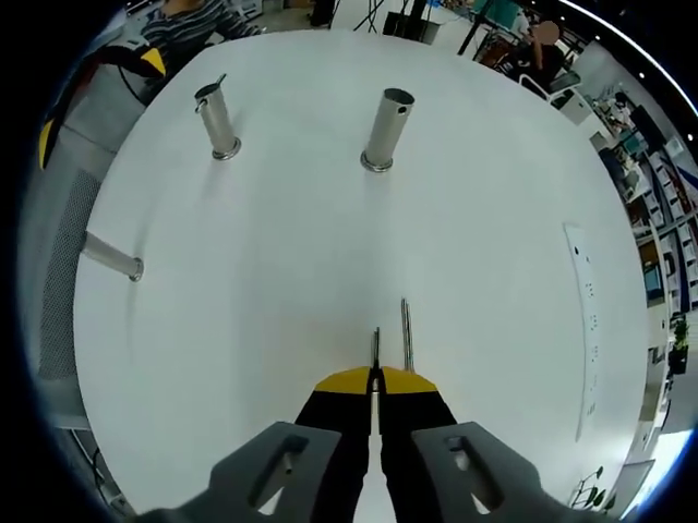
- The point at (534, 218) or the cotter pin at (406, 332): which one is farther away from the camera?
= point at (534, 218)
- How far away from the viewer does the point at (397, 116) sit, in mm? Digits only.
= 119
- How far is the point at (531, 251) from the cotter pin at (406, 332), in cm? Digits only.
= 15.1
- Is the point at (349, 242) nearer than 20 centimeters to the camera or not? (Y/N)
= Y.
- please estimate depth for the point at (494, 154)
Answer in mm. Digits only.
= 210
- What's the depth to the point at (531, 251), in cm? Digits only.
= 17.9
